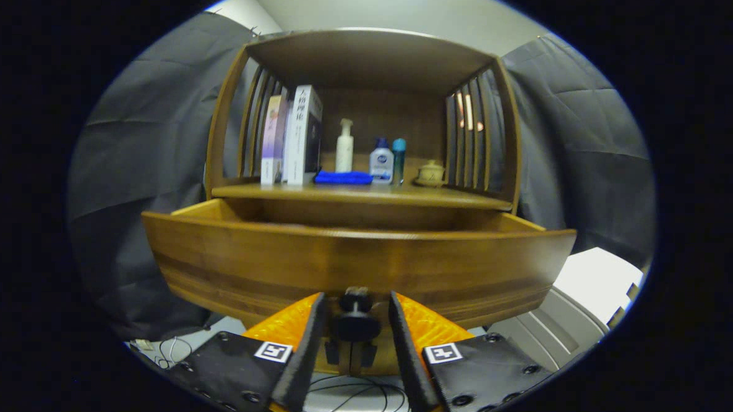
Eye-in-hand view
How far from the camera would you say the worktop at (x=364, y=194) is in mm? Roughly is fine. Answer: about 296 millimetres
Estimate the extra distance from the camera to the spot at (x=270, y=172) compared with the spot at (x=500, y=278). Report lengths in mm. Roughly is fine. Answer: about 266 millimetres
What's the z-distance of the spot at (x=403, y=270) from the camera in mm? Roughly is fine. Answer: about 138 millimetres
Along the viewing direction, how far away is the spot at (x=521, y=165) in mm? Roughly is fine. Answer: about 280 millimetres
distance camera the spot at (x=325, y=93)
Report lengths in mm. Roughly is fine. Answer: about 586 millimetres
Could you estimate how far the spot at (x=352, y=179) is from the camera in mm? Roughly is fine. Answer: about 473 millimetres
